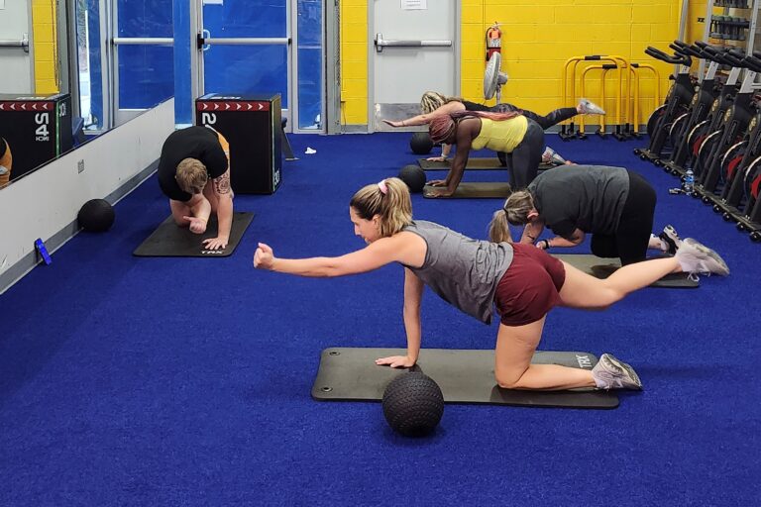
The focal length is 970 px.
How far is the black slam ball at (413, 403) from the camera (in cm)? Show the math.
Opposite edges: (413, 369), (413, 437)
Real size: about 26.1 cm
Size in pixels = 437 - 369 = 68 px
Distance from the camera = focal length * real size / size in pixels = 970 * 26.1 / 68 = 372.3 cm
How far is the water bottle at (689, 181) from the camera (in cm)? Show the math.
Opposite edges: (689, 168), (687, 195)
Real size: about 22.5 cm
Size in pixels = sqrt((689 - 687)^2 + (195 - 168)^2) = 27 px
Distance from the camera = focal length * real size / size in pixels = 970 * 22.5 / 27 = 808.3 cm
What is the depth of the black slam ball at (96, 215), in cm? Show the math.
Opposite edges: (76, 216), (115, 216)
Real size: about 27.3 cm
Size in pixels = 115 - 76 = 39 px
Distance from the camera = focal length * real size / size in pixels = 970 * 27.3 / 39 = 679.0 cm
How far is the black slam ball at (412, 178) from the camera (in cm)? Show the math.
Opposite edges: (412, 164), (412, 193)
Real size: about 24.5 cm
Size in pixels = 193 - 164 = 29 px
Distance from the camera = focal length * real size / size in pixels = 970 * 24.5 / 29 = 819.5 cm
